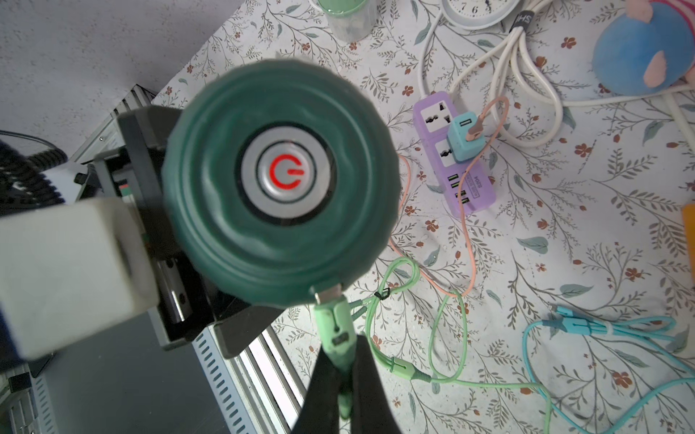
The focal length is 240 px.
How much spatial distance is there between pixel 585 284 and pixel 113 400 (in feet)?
2.455

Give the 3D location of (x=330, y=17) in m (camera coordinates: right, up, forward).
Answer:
(-0.021, 0.282, 0.375)

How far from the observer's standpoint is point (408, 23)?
396 millimetres

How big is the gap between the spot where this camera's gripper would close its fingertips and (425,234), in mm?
270

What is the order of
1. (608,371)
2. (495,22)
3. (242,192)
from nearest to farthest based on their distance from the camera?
(242,192), (608,371), (495,22)

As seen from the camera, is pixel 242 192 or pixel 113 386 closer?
pixel 242 192

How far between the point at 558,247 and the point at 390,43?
0.366 metres

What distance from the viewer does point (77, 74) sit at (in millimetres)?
482

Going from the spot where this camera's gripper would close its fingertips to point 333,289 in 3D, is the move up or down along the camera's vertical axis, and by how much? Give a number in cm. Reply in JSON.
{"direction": "up", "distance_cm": 2.8}

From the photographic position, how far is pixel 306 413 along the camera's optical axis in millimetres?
61

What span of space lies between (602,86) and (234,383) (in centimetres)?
64.3

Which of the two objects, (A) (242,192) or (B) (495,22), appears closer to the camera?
(A) (242,192)

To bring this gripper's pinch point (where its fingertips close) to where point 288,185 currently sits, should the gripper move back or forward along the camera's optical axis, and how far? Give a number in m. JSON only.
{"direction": "back", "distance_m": 0.021}

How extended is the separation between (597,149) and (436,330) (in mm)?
292

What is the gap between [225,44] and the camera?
498mm

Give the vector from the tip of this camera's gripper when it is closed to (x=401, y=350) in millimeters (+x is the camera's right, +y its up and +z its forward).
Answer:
(76, -122, 230)

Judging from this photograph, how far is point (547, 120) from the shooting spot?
0.321 m

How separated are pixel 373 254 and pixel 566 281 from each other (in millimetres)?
334

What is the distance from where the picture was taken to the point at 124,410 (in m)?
0.424

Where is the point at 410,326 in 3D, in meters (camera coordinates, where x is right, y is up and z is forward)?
(0.089, -0.142, 0.327)

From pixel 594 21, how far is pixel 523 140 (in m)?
0.176

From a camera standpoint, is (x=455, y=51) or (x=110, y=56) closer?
(x=455, y=51)

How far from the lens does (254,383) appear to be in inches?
14.49

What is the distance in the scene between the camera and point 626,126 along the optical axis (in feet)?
0.973

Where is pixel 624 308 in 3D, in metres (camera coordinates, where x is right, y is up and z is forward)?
(0.315, -0.101, 0.273)

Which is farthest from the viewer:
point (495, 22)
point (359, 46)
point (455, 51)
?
point (359, 46)

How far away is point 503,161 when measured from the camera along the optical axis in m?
0.327
